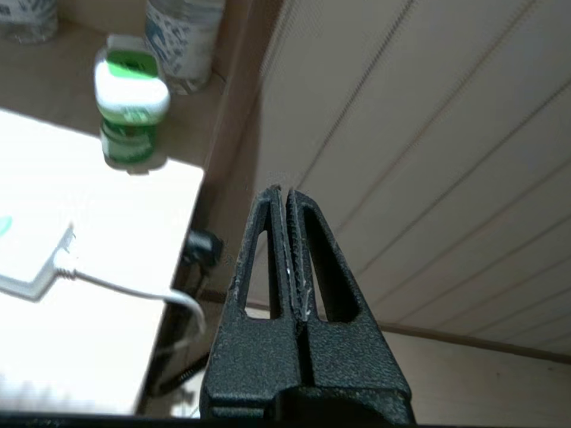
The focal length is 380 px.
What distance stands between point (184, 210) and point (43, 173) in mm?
116

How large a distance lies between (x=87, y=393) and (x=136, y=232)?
0.380 ft

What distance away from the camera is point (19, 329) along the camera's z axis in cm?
21.9

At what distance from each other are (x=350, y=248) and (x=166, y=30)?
511 millimetres

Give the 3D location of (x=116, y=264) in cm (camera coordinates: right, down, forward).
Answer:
(-12.1, 3.6, 26.4)

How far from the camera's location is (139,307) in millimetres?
250

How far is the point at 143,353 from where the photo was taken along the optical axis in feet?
0.77

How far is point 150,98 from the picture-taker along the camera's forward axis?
269mm

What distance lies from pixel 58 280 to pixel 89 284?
1.9 cm

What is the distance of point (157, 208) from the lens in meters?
0.30

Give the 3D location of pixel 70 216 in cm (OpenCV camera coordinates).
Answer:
(-16.2, 0.2, 27.5)

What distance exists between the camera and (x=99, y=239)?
0.27 m

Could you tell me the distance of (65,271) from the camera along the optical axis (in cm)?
24.2

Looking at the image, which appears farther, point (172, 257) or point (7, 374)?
point (172, 257)

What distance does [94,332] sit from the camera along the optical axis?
232 millimetres

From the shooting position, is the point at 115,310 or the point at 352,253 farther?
the point at 352,253

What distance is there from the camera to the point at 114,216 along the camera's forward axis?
0.942 ft

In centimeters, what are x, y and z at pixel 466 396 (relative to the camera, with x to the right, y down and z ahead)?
(50.6, 51.4, 112.6)

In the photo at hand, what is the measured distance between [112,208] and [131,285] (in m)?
0.07

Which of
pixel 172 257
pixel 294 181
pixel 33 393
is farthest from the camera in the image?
pixel 294 181

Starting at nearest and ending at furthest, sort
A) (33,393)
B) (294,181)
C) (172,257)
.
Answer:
(33,393), (172,257), (294,181)

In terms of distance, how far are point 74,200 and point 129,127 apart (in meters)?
0.07
